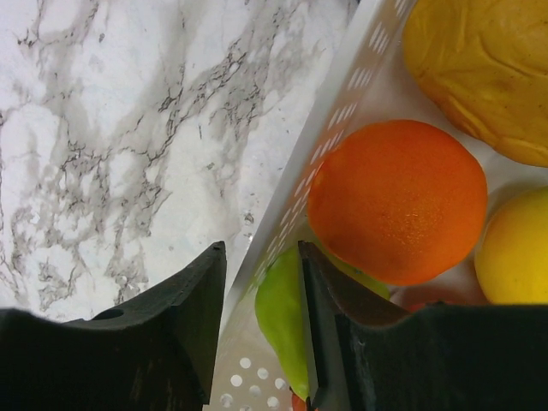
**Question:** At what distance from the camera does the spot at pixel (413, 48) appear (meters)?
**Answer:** 0.129 m

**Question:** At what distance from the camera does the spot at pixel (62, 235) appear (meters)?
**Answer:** 0.296 m

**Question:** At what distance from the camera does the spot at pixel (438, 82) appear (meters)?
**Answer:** 0.123 m

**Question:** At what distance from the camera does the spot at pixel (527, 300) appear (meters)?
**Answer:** 0.141 m

